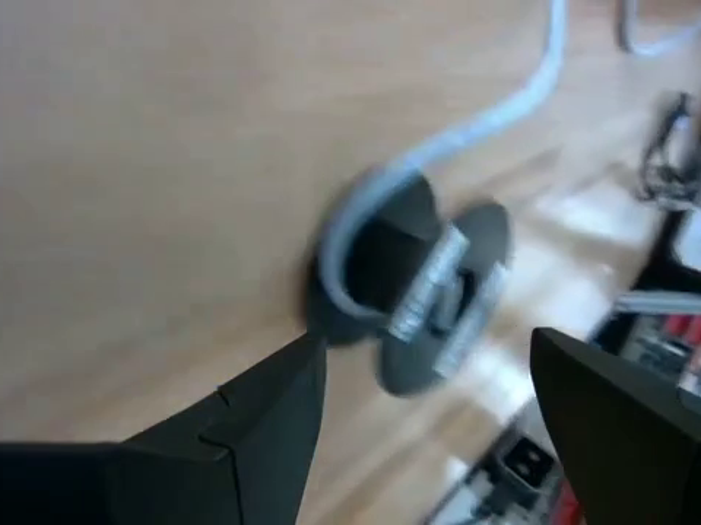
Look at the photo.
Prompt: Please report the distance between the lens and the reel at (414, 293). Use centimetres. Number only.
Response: 16.8

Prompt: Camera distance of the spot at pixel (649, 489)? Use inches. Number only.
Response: 2.4

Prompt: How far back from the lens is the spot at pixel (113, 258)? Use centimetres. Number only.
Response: 10.6

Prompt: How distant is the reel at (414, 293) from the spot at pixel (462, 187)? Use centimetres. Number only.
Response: 5.6

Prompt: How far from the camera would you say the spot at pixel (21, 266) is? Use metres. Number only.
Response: 0.094

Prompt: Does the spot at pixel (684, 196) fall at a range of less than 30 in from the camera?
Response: yes

